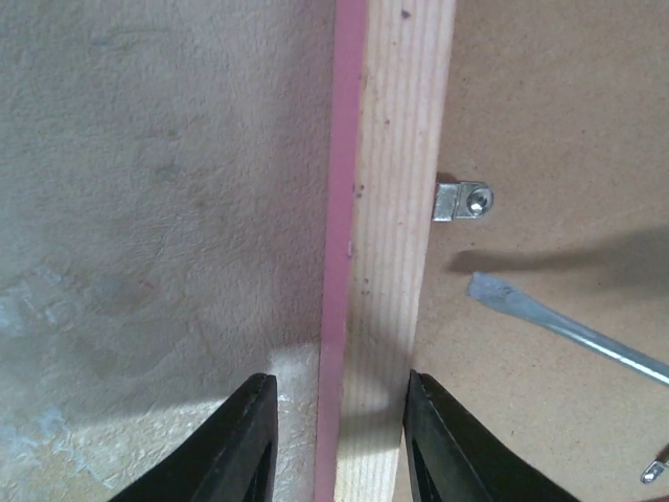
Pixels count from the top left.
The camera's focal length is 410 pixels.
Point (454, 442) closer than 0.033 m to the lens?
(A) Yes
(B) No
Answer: B
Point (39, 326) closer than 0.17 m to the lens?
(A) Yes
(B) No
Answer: A
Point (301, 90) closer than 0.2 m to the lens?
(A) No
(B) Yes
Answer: B
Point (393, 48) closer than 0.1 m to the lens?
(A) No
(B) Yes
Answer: B
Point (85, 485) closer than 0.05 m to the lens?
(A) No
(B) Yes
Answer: A
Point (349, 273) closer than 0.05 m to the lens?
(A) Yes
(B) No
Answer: B
